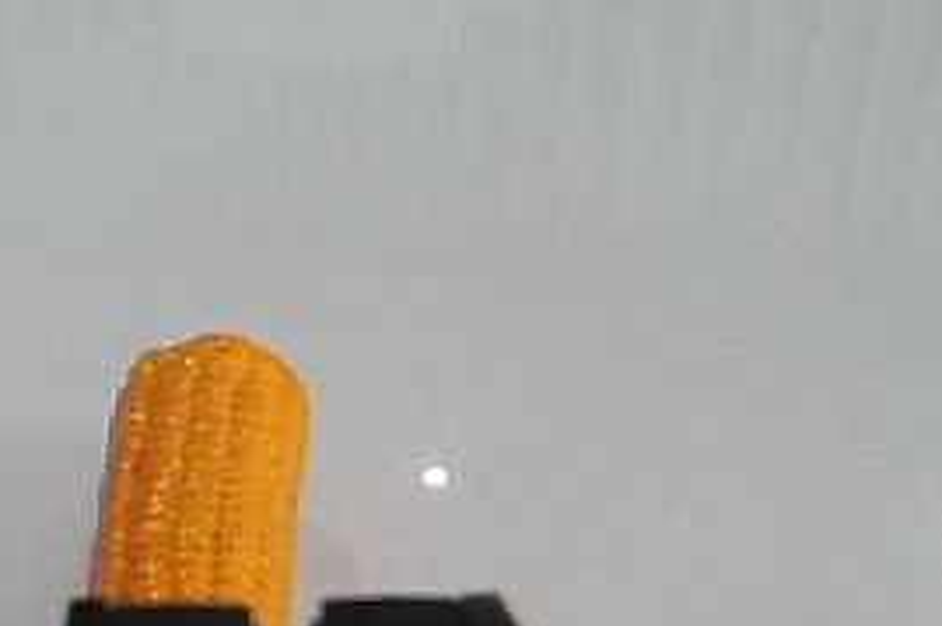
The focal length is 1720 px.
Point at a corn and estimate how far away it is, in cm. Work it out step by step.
Location: (201, 477)
Edges: (106, 485), (300, 513)
Apparent span = √((300 − 106)² + (513 − 485)²) = 196 px
Actual span ≈ 4.2 cm
Distance from the camera = focal length × actual span ÷ apparent span = 1720 × 4.2 ÷ 196 = 36.9 cm
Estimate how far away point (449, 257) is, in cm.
53.0
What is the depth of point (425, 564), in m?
0.40
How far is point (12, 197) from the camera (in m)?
0.57
